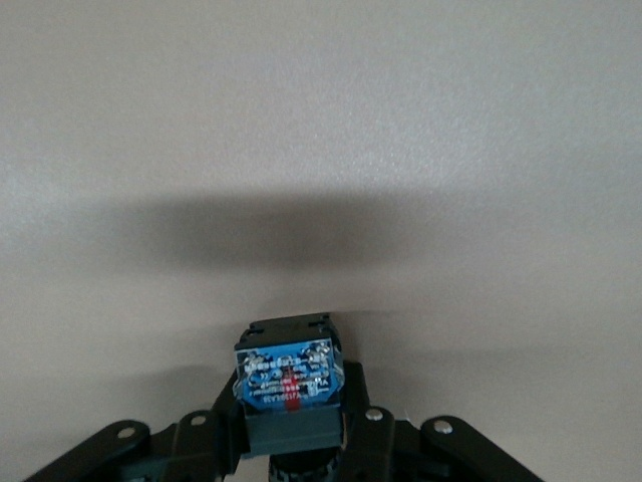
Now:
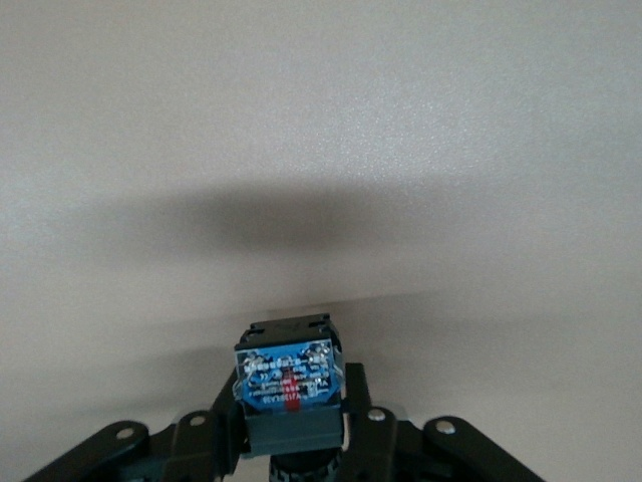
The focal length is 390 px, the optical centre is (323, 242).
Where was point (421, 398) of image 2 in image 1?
[471, 396]
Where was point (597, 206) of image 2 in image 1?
out of view
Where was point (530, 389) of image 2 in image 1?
[597, 390]
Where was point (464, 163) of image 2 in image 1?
[536, 125]
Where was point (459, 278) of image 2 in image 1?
[523, 258]
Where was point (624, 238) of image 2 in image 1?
out of view
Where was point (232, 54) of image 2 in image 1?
out of view
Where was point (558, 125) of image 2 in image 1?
out of view
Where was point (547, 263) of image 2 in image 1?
[624, 245]
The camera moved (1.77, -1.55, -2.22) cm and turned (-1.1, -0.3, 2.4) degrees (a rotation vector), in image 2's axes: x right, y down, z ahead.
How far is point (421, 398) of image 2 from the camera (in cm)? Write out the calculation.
Same point in image 1: (471, 396)
Lens distortion: small
Corrected for the turn = (471, 396) rotated by (1.1, 0.3, -2.4) degrees = (478, 381)
Parallax in x = 478 - 421 = 57 px
Pixels from centre = 478 - 323 = 155 px
Depth = (focal length · move right - pixels from centre · move ahead) / parallax = (390 · 1.77 - 155 · (-2.22)) / 57 = (690.3 - (-344.1)) / 57 = 1034.4 / 57 = 18.1 cm
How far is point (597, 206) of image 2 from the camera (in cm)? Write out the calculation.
Same point in image 1: out of view, so can't triangulate
Estimated depth ≈ 16.2 cm
